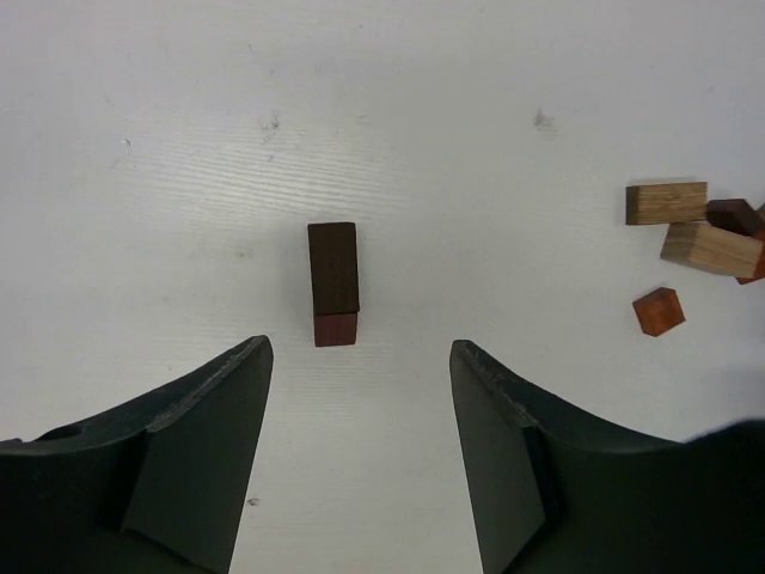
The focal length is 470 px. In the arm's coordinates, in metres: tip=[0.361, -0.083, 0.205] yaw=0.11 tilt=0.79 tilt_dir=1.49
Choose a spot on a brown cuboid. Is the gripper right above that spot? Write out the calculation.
Brown cuboid: at (330, 239)
Spot straight below the gripper: (324, 292)
Gap right in the image: about 0.004 m
Gap up in the image: about 0.035 m
Image right, in the arm's axes = (cos(yaw), sin(yaw)) = (cos(0.11), sin(0.11)) = (0.994, 0.110)
Image up, in the arm's axes = (-sin(yaw), cos(yaw)) = (-0.110, 0.994)
Move = gap right * image right + gap up * image up = 0.004 * (0.994, 0.110) + 0.035 * (-0.110, 0.994) = (0.000, 0.035) m
New position = tip + move = (0.361, -0.083) + (0.000, 0.035) = (0.361, -0.048) m
Distance to move = sqrt(0.000^2 + 0.035^2) = 0.035 m
Lined up (within 0.02 m)? 0.035 >= 0.02, so no
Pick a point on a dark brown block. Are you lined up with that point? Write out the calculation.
Dark brown block: at (660, 311)
Spot straight below the gripper: (324, 292)
Gap right in the image: about 0.262 m
Gap up in the image: about -0.019 m
Image right, in the arm's axes = (cos(yaw), sin(yaw)) = (cos(0.11), sin(0.11)) = (0.994, 0.110)
Image up, in the arm's axes = (-sin(yaw), cos(yaw)) = (-0.110, 0.994)
Move = gap right * image right + gap up * image up = 0.262 * (0.994, 0.110) + (-0.019) * (-0.110, 0.994) = (0.263, 0.010) m
New position = tip + move = (0.361, -0.083) + (0.263, 0.010) = (0.624, -0.073) m
Distance to move = sqrt(0.263^2 + 0.010^2) = 0.263 m
Lined up (within 0.02 m)? 0.263 >= 0.02, so no
